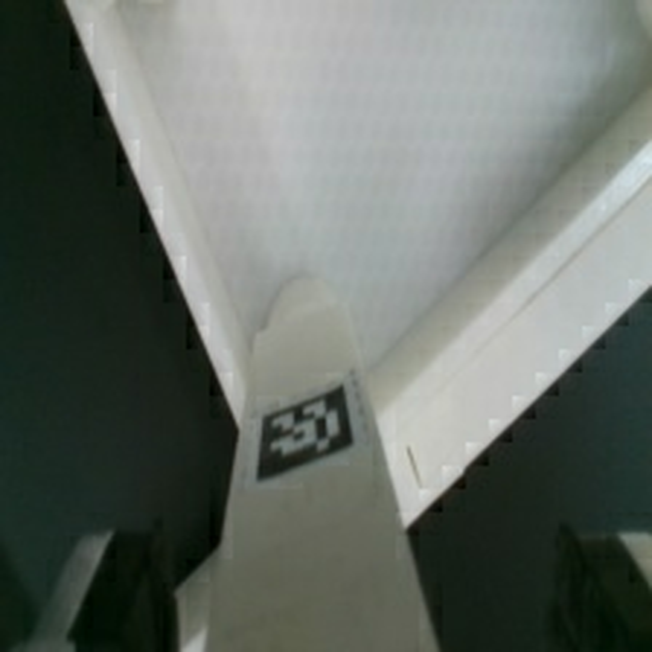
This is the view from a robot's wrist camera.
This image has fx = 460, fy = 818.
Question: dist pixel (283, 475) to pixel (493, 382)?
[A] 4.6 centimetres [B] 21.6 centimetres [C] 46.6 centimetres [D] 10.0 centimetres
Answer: [D] 10.0 centimetres

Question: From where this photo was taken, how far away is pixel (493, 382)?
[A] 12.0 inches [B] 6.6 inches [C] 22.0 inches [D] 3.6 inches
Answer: [B] 6.6 inches

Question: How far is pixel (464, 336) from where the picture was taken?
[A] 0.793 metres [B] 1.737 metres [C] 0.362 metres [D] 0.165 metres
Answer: [D] 0.165 metres

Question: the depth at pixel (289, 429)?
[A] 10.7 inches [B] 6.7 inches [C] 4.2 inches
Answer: [C] 4.2 inches

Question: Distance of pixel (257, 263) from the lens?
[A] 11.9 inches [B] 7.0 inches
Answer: [B] 7.0 inches

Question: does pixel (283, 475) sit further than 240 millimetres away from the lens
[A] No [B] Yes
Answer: [A] No

